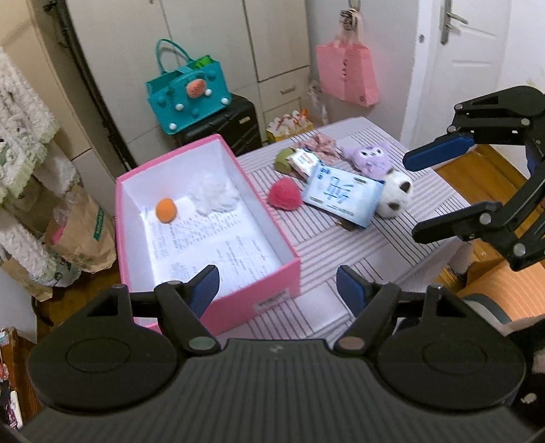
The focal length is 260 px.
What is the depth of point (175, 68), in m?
0.854
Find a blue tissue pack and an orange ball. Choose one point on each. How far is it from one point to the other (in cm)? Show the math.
Blue tissue pack: pixel (341, 194), depth ≈ 39.9 cm
Orange ball: pixel (166, 210), depth ≈ 42.6 cm
Gap across the image ≈ 30.1 cm
Depth gap = 42.6 − 39.9 = 2.7 cm
Straight-line distance = √(gap across the image² + depth gap²) = √(30.1² + 2.7²) = 30.2 cm
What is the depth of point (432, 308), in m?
0.070
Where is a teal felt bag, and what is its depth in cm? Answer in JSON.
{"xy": [189, 92], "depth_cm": 77.1}
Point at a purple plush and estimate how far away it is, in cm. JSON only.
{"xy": [370, 157], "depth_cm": 45.2}
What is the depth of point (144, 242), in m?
0.400
